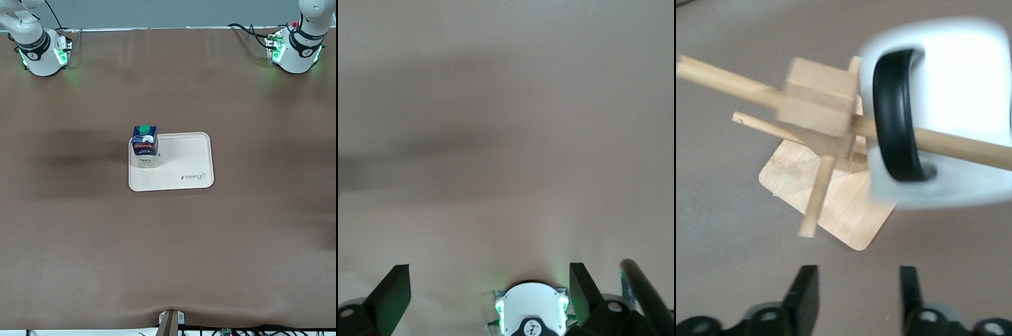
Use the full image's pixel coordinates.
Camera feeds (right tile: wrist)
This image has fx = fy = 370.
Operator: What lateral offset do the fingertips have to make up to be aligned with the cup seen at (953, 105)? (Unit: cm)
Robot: right by 4.4 cm
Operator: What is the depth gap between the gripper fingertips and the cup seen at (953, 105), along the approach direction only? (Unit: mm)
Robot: ~14 mm
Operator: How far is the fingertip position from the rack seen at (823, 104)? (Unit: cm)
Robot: ~8.7 cm
